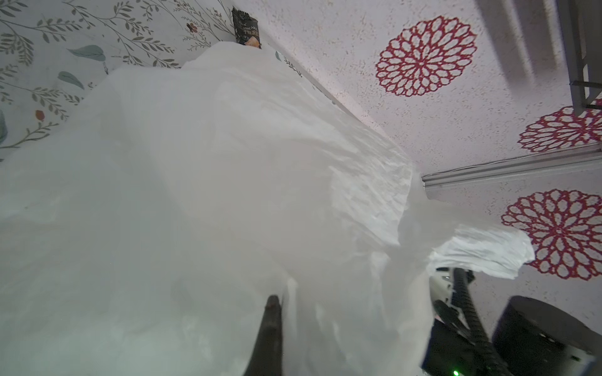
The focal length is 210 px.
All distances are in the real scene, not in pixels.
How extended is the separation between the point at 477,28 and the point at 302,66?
32.8 centimetres

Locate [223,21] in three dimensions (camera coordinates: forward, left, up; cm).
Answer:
(36.8, 11.1, 27.2)

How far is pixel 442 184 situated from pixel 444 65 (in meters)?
0.489

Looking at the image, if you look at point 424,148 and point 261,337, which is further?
point 424,148

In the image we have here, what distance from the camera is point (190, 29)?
32.8 cm

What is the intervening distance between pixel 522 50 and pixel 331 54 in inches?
13.65

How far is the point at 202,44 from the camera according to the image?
335 millimetres

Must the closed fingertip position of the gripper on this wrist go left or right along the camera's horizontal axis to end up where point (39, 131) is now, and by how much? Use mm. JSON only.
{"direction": "left", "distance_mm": 253}

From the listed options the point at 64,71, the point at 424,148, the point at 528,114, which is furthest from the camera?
the point at 424,148

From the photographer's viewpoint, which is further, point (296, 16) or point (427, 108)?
point (427, 108)

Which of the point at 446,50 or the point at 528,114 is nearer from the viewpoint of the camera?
the point at 446,50

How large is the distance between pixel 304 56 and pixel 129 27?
1.072ft

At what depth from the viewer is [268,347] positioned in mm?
66

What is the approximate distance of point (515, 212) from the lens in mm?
616

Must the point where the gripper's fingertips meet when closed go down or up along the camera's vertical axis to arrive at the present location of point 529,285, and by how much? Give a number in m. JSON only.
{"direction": "down", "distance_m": 0.191}

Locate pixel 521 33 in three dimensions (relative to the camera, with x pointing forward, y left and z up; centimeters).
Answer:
(36.4, -40.6, 24.8)

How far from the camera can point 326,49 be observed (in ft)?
1.493

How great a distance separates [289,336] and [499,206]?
2.743 feet

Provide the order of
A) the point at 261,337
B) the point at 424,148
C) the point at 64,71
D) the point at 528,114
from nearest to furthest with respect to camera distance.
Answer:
the point at 261,337, the point at 64,71, the point at 528,114, the point at 424,148

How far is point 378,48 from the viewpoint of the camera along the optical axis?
1.422ft

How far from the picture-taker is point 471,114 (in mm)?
523

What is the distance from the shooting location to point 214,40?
0.349 meters

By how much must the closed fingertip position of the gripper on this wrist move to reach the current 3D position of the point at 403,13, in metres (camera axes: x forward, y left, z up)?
(0.278, -0.207, 0.339)

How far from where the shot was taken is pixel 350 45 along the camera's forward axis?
1.441ft

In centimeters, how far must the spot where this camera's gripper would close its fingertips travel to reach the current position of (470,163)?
83.0

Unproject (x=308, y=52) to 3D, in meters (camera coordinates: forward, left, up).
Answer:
(0.468, -0.047, 0.279)

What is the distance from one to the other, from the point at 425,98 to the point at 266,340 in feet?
2.011
